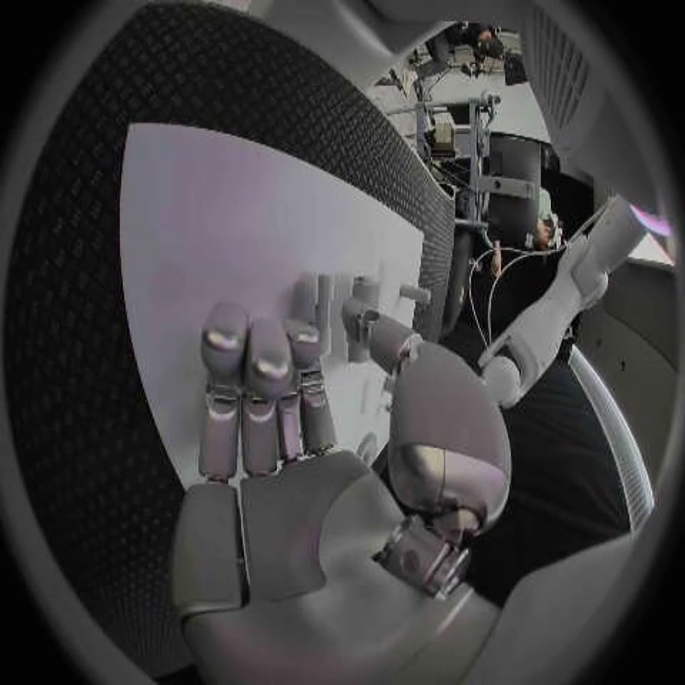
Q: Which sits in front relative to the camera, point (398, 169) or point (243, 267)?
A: Point (243, 267)
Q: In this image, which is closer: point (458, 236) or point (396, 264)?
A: Point (396, 264)
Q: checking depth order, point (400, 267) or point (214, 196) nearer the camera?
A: Point (214, 196)
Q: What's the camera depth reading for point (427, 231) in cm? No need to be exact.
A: 33 cm
